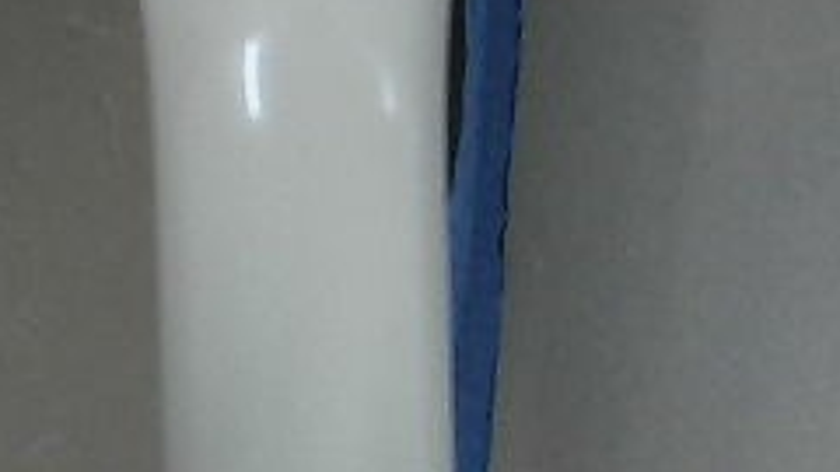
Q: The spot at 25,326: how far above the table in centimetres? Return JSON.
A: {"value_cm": 0.0}
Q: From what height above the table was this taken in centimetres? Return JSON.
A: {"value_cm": 19.0}
